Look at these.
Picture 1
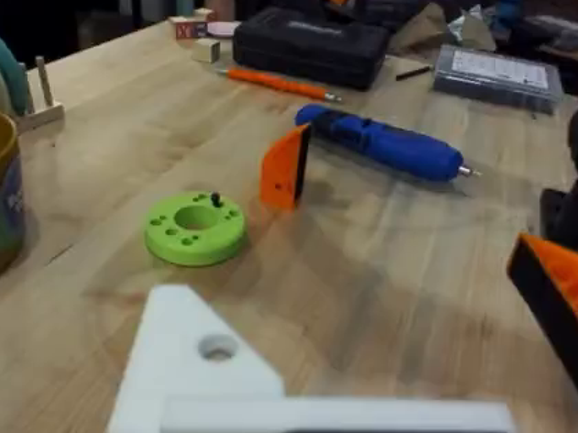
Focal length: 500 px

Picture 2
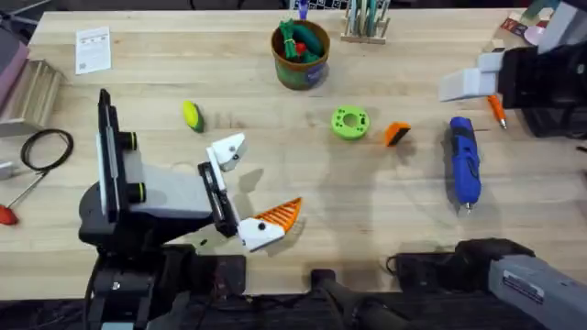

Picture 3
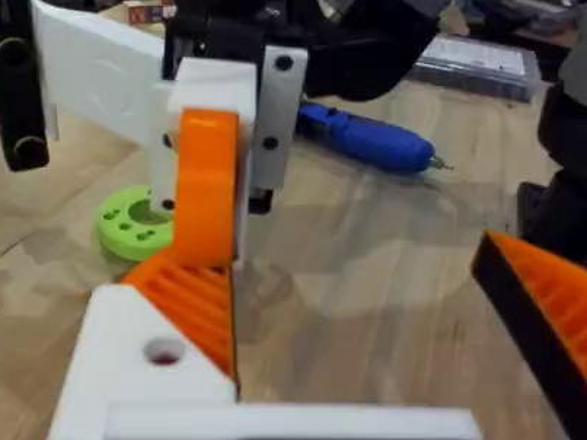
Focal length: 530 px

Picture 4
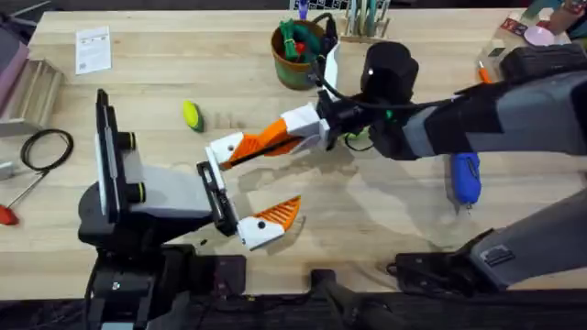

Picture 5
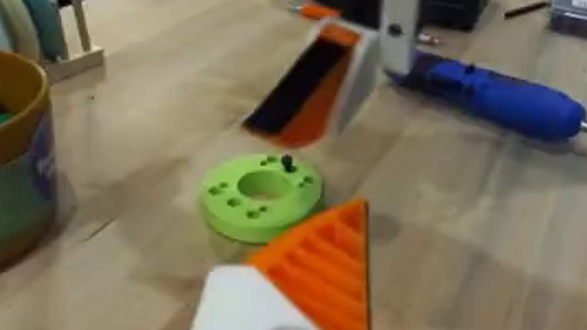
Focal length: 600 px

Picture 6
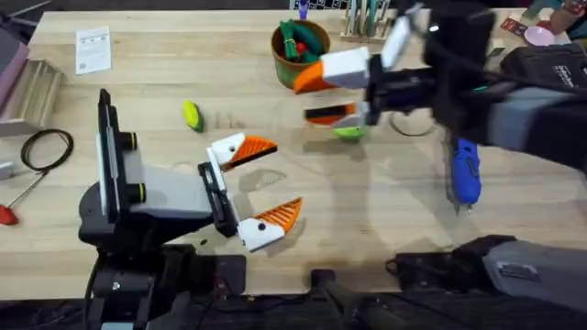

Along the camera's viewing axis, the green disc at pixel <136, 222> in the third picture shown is 436 millimetres out.
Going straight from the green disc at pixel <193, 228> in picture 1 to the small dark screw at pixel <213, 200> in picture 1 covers 32 millimetres.
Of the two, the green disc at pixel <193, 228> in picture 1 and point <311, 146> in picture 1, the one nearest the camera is the green disc at pixel <193, 228> in picture 1.
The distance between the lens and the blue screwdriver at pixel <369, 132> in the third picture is 570 millimetres.
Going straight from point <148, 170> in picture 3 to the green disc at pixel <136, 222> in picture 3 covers 94 millimetres.
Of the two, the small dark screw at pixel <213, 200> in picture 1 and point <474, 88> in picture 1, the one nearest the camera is the small dark screw at pixel <213, 200> in picture 1.
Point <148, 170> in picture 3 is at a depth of 514 millimetres.
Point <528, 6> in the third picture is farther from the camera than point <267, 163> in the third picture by 1173 millimetres.
